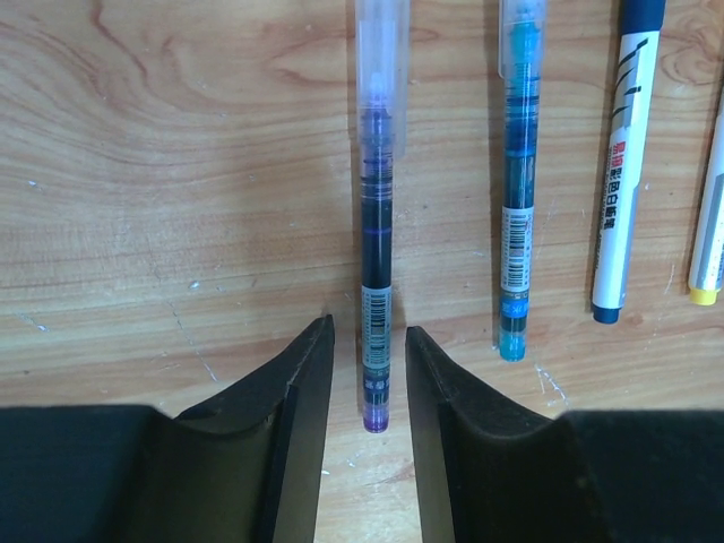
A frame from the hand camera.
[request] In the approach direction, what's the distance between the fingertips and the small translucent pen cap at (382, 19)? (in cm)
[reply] 4.8 cm.
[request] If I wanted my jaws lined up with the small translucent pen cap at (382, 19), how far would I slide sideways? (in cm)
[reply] Right 0.3 cm.
